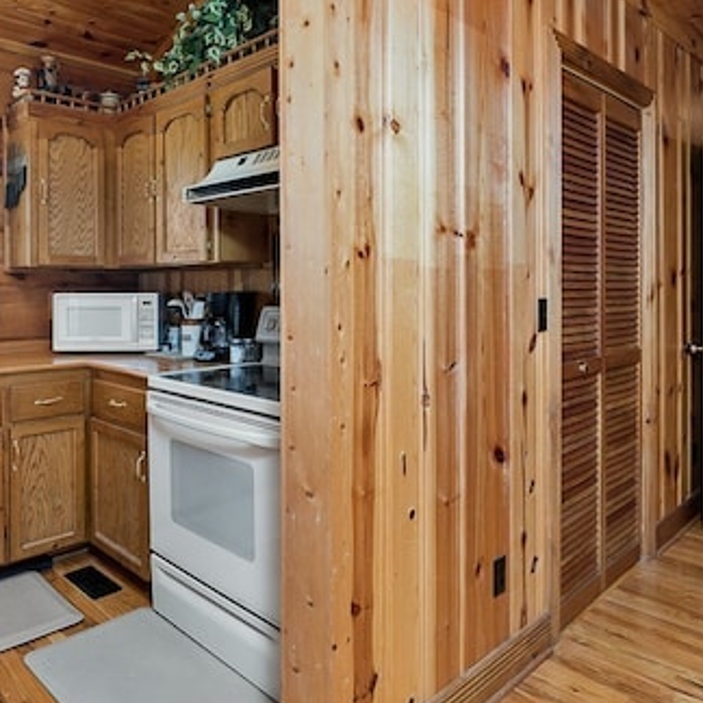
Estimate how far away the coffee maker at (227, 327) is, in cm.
306.4
